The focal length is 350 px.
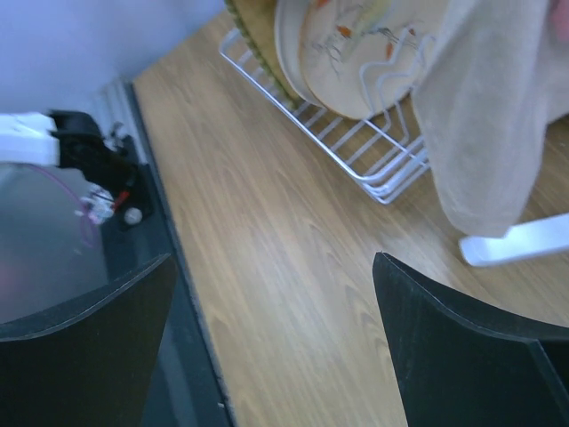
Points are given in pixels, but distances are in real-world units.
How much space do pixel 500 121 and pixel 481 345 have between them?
136mm

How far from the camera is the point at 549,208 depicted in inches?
13.66

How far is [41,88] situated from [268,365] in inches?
28.56

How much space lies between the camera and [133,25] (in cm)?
69.5

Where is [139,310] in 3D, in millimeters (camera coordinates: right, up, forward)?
(-48, -31, 112)

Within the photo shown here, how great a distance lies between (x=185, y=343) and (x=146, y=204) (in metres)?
0.241

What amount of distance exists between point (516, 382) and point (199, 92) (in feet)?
2.161

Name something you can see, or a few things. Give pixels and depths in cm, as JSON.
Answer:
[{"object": "beige garment", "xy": [489, 116], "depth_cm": 16.5}, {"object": "bird-painted plate", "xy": [356, 44], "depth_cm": 38.6}]

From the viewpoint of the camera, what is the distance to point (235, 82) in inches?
23.82

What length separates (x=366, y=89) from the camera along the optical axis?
41.9 cm

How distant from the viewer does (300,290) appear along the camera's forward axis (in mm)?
421

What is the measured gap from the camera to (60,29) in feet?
2.136

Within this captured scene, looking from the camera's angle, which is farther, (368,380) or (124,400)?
(368,380)

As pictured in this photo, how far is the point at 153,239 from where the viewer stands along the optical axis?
0.544 metres

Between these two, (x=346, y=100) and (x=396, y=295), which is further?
(x=346, y=100)

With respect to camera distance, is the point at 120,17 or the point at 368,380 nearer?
the point at 368,380

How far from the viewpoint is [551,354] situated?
4.9cm

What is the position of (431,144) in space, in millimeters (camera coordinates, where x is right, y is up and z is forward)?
(98, 48, 235)
